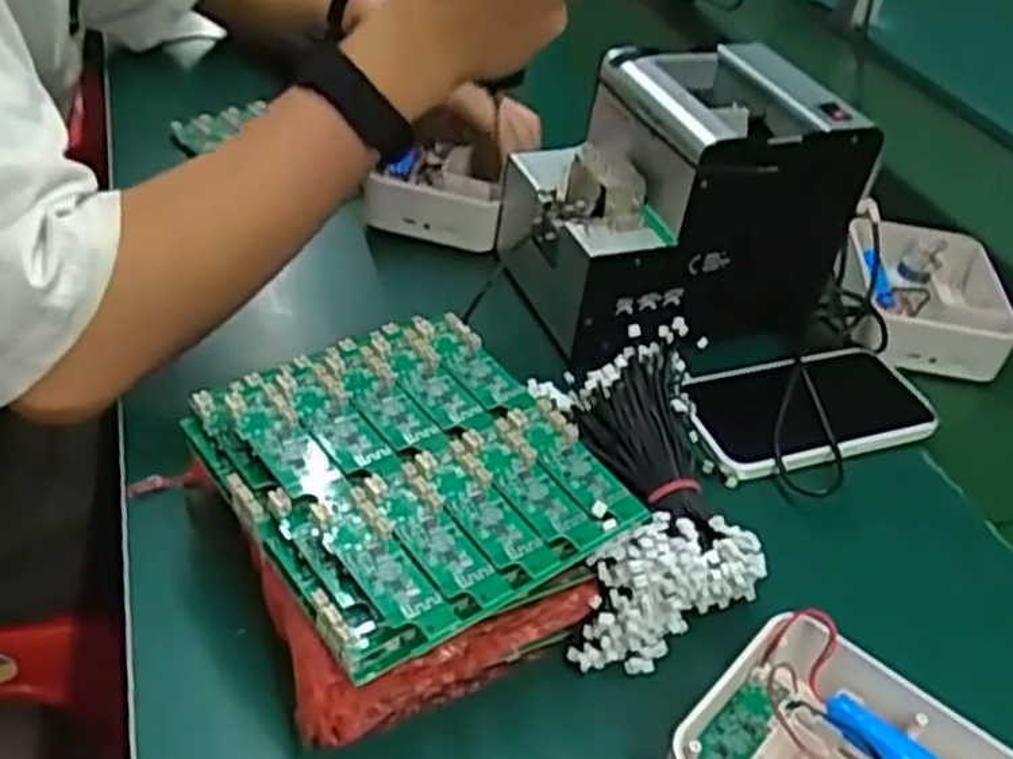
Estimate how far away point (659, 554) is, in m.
0.428
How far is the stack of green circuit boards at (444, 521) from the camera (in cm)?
40.1
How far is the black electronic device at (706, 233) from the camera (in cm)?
60.2
